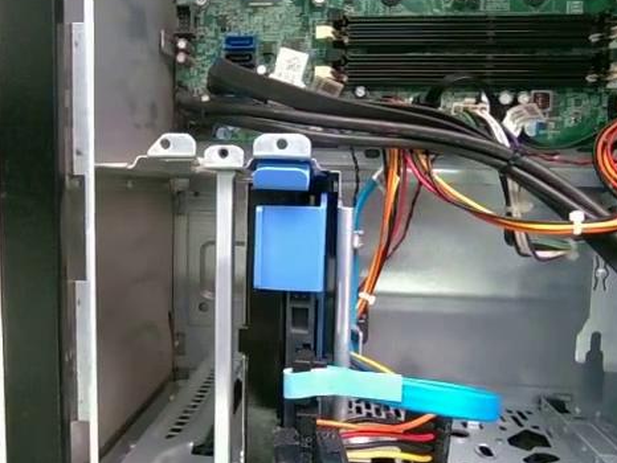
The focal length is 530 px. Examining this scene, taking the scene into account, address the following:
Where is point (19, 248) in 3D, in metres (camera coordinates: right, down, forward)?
(-0.085, 0.005, 0.148)

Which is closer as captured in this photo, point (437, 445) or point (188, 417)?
point (437, 445)

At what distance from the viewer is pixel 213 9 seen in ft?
0.964

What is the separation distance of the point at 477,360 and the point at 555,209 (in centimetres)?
12.2

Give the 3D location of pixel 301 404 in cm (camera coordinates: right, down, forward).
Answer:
(-0.2, 5.6, 16.8)

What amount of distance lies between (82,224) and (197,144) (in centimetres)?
15.1

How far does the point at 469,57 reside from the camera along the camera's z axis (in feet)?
0.928

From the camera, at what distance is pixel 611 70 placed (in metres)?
0.274

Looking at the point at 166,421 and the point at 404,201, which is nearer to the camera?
the point at 166,421

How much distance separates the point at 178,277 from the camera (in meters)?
0.318

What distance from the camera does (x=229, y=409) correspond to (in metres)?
0.170

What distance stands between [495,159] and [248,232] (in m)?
0.125

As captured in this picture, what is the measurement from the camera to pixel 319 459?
0.437ft

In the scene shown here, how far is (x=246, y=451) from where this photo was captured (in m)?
0.170

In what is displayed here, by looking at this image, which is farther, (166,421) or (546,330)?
(546,330)

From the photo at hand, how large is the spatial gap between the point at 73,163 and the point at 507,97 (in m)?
0.220

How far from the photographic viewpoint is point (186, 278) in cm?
31.9
